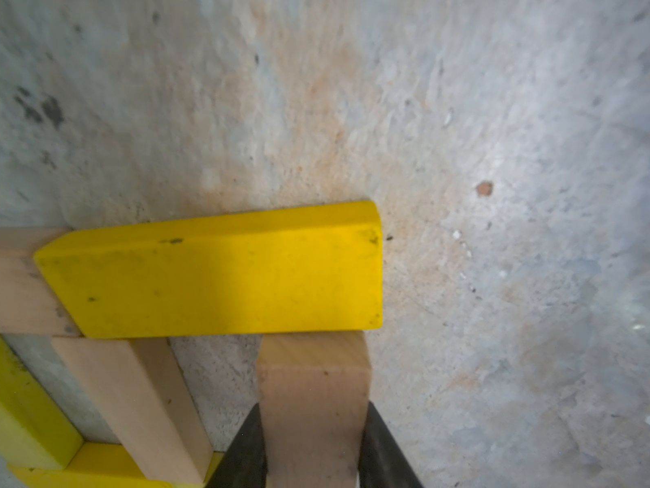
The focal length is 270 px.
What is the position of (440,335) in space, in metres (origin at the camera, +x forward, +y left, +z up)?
(0.087, -0.037, -0.028)

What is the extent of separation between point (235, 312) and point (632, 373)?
129 millimetres

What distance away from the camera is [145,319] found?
73 millimetres

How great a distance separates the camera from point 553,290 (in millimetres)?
79

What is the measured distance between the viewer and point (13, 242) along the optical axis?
69 millimetres

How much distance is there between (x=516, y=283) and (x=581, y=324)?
1.06 inches

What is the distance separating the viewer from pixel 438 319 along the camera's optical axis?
84 millimetres

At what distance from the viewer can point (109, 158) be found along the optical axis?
2.56 inches

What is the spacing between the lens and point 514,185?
2.61 inches

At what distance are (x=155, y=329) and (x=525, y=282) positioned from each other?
105mm

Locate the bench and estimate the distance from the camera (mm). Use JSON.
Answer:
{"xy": [527, 212], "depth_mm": 69}

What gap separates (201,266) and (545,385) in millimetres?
118

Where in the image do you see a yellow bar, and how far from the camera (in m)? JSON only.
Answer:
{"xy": [211, 271], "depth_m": 0.066}

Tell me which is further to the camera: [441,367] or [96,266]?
[441,367]

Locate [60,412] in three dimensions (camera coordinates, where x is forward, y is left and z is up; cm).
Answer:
(11.8, 12.3, -7.3)

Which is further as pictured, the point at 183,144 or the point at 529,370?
the point at 529,370

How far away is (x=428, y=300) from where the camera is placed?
0.081m

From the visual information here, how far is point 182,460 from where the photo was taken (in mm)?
111

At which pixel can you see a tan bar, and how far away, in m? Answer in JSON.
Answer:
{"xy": [314, 393], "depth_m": 0.071}
